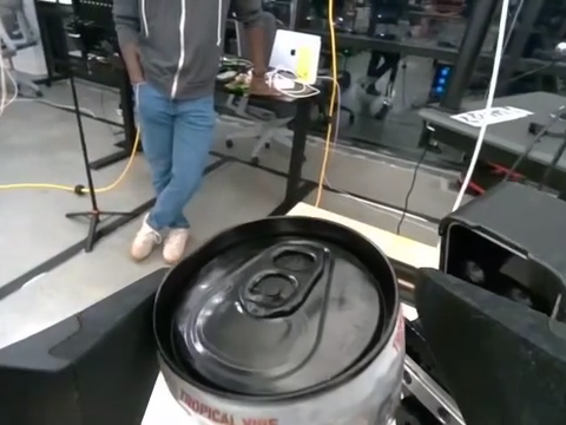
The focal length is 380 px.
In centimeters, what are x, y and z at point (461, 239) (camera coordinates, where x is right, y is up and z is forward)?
(9.3, -1.4, 20.4)

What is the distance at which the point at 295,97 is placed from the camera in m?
1.859

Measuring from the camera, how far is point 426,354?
0.182 metres

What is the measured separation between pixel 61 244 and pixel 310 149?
2.106 m

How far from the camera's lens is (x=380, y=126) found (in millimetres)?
3700

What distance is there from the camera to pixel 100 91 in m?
4.250

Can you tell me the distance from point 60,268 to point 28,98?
3.141 m

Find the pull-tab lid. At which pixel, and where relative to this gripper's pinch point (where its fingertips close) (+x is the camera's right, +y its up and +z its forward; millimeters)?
[272,289], offset (-6, 1, -13)

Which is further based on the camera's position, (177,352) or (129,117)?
(129,117)

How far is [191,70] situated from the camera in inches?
59.89

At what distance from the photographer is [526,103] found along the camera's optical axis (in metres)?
1.032

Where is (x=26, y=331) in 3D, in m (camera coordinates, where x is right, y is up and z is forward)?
(-1.052, -0.486, 1.478)

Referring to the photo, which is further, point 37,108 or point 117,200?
point 37,108

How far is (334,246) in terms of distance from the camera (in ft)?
0.355

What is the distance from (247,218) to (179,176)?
0.696m

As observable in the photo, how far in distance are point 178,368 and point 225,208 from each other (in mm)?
2414

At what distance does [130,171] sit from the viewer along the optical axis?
2.774 metres

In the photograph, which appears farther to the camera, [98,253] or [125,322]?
[98,253]
